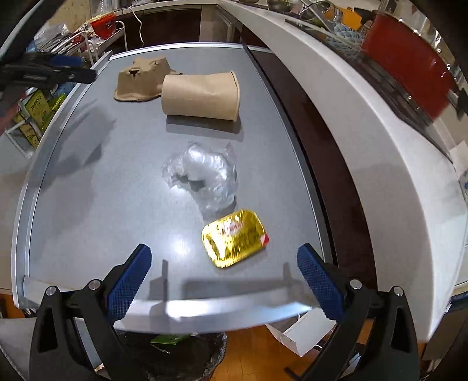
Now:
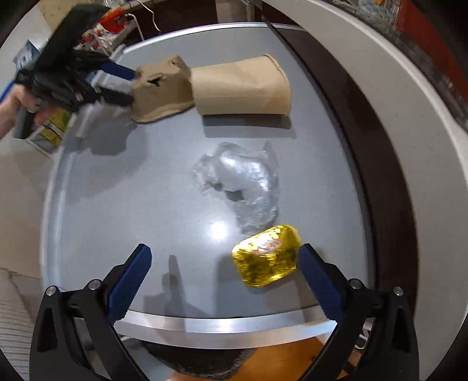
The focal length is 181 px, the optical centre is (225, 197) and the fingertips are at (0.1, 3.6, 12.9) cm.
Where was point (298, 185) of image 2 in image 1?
[252, 177]
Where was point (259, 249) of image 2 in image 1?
[224, 231]
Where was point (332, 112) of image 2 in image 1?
[286, 119]
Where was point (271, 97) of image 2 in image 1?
[223, 105]
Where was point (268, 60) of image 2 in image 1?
[231, 76]
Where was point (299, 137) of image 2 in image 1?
[253, 138]
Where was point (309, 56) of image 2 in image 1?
[273, 75]
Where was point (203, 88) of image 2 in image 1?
[171, 91]
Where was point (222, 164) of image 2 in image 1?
[189, 155]
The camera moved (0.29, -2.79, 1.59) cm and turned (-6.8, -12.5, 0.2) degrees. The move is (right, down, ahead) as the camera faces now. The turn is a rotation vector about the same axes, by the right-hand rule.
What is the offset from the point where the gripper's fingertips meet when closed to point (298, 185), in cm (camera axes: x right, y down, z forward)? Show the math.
Match in image 1: (252, 177)
Lens distortion: small
Corrected for the turn = (252, 177) rotated by (6.8, 12.5, -0.2) degrees = (295, 153)
Shift in y = 153 - 185 = -32 px
Pixels from centre = 153 - 197 = -44 px
Depth = (focal length * move down - pixels from centre * move ahead) / shift = (181 * (-2.79) - (-44) * 1.59) / (-32) = (-504.99 - (-69.96)) / (-32) = -435.03 / (-32) = 13.6 cm
Right of the camera: about 5.9 cm
Down from the camera: about -0.9 cm
From the fingertips = (right, down, depth) - fingertips = (5.9, -0.9, 13.6) - (0.1, 3.6, 12.9) = (5.8, -4.5, 0.7) cm
Would the fingertips close on that exact spot? no
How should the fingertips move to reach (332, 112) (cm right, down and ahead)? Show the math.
Match in image 1: (286, 119)
Lens distortion: too large to triangulate
Estimated depth: about 15.3 cm
Right of the camera: about 11.5 cm
Down from the camera: about -9.1 cm
From the fingertips = (right, down, depth) - fingertips = (11.5, -9.1, 15.3) - (0.1, 3.6, 12.9) = (11.4, -12.7, 2.4) cm
Would the fingertips close on that exact spot? no
